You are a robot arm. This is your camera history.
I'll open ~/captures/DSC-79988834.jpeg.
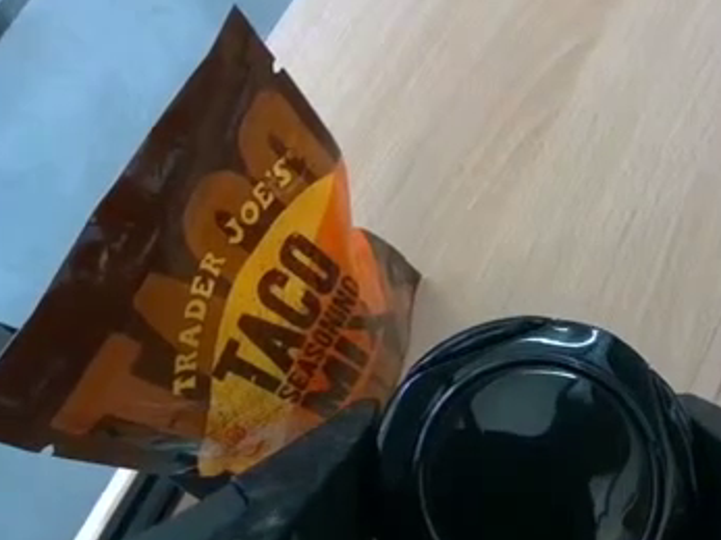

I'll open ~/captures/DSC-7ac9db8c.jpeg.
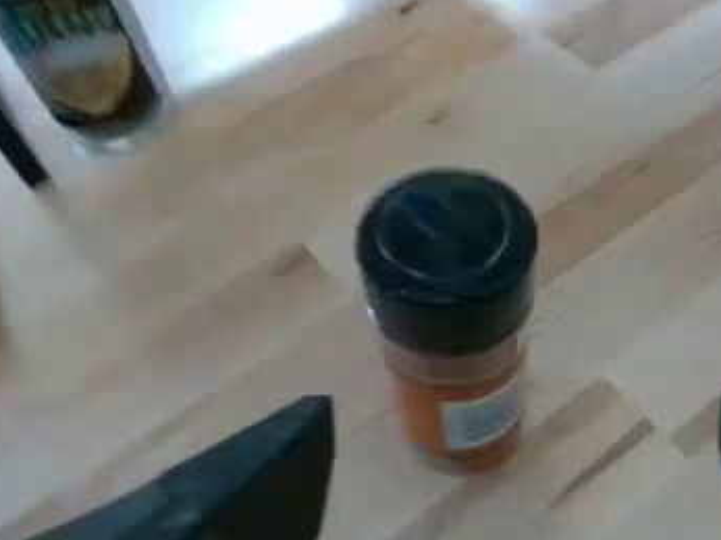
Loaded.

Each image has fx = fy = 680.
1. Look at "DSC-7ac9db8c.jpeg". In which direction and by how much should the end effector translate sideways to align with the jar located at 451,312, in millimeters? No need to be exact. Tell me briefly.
About 11 mm to the left, I think.
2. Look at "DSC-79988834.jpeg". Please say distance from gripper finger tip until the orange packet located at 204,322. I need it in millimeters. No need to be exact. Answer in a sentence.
Distance is 61 mm.
